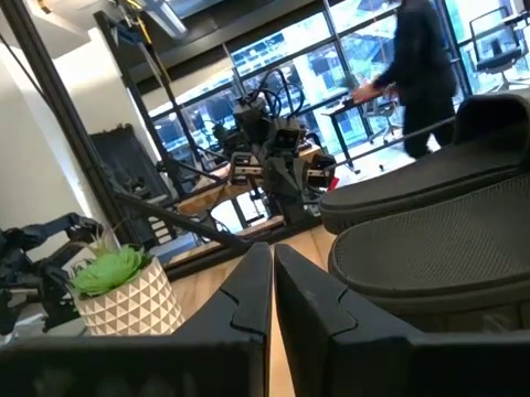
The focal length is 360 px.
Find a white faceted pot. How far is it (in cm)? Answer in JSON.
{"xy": [138, 309], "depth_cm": 49.5}
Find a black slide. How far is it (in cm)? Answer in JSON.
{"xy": [479, 263], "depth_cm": 15.0}
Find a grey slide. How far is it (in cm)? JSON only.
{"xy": [488, 156], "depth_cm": 23.9}
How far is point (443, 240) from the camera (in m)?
0.172
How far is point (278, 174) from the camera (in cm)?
59.1
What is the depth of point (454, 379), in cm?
3.7
